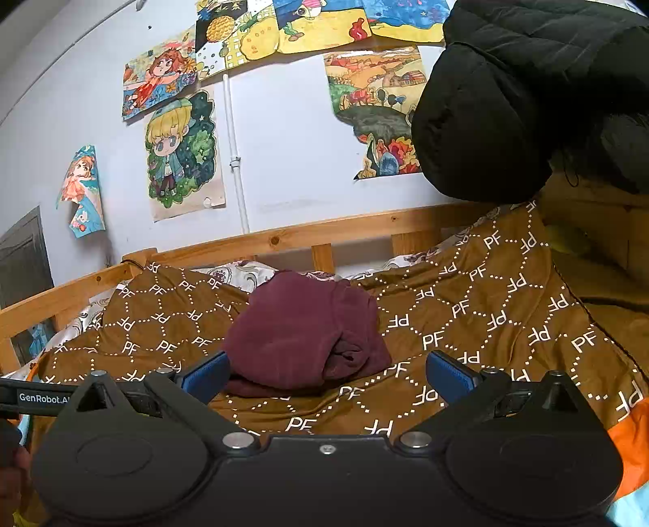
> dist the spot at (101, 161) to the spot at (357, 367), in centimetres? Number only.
105.1
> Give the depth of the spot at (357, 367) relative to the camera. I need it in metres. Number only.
0.362
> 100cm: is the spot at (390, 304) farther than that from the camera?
no
